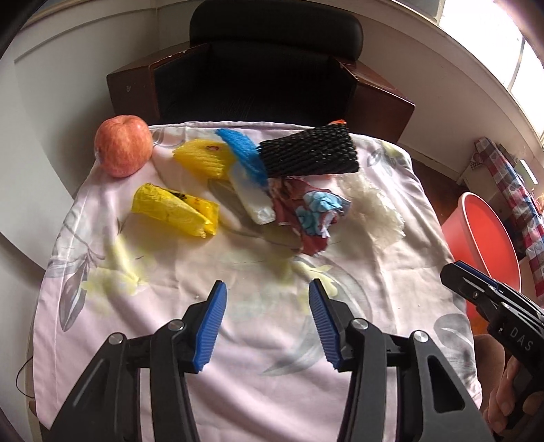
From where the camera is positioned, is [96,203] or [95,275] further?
[96,203]

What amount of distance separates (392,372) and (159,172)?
333 millimetres

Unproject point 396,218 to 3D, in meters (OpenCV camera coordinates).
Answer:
(0.127, -0.004, 0.191)

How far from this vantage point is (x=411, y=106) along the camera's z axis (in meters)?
0.413

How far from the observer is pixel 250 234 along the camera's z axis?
198mm

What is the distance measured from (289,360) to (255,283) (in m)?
0.071

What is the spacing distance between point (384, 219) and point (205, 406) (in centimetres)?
23.1

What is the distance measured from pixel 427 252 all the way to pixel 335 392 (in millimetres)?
194

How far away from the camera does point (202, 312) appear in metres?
0.084

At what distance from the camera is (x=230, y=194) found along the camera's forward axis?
0.224 m

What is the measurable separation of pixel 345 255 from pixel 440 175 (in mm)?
1708

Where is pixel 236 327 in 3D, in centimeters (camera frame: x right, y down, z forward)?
(-2.8, 8.3, 15.0)

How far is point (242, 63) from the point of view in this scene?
73.0 centimetres

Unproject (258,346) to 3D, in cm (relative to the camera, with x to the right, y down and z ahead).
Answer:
(-1.1, 9.6, 14.3)

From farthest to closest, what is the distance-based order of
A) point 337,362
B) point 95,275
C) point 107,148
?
point 107,148, point 95,275, point 337,362

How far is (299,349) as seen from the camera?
0.145 metres

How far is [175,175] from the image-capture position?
23.0cm

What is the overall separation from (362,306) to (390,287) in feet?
0.133

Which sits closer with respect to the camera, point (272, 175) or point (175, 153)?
point (272, 175)

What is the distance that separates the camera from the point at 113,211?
0.634 feet

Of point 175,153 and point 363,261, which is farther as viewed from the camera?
point 175,153

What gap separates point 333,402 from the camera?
0.388ft

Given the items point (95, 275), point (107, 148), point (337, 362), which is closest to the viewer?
point (337, 362)
